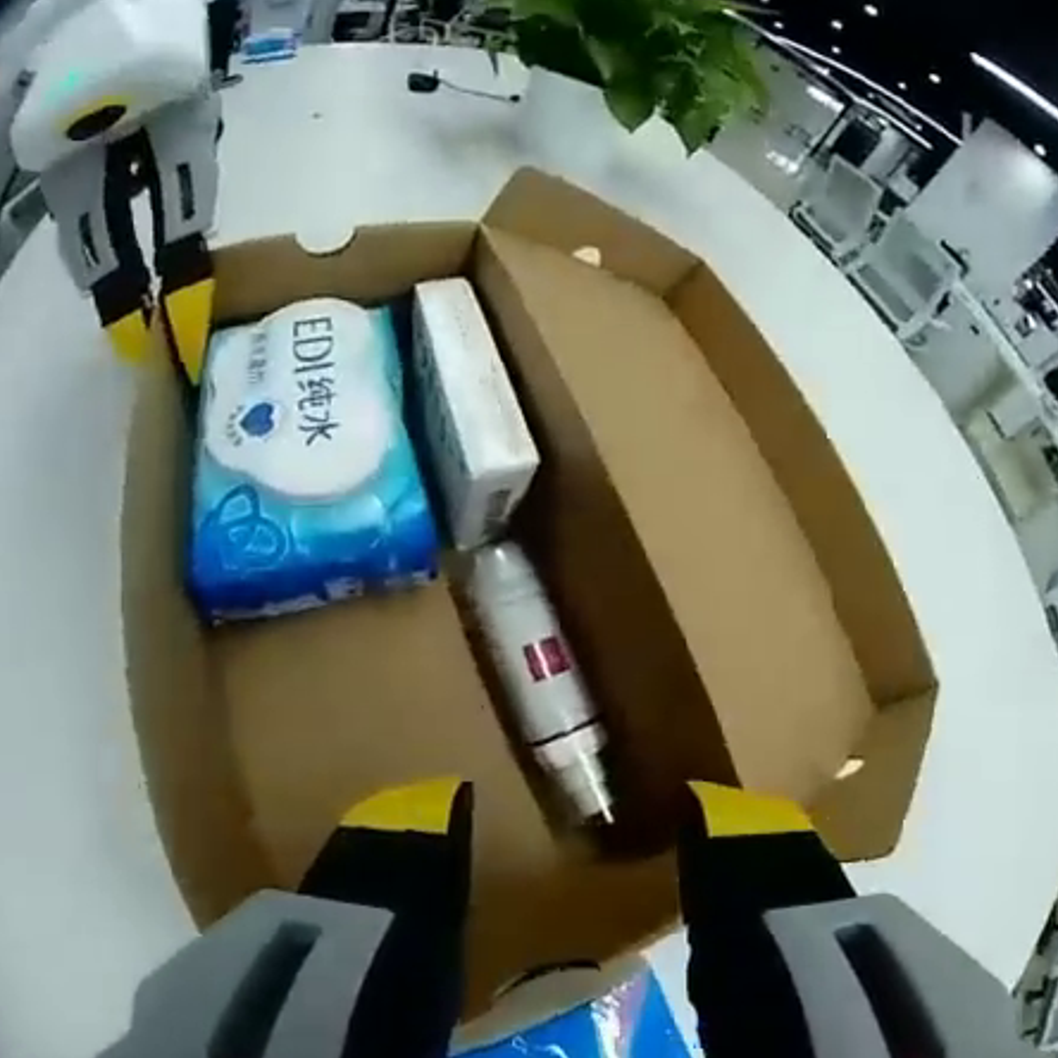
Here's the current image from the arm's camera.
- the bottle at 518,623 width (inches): 1
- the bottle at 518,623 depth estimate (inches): 8
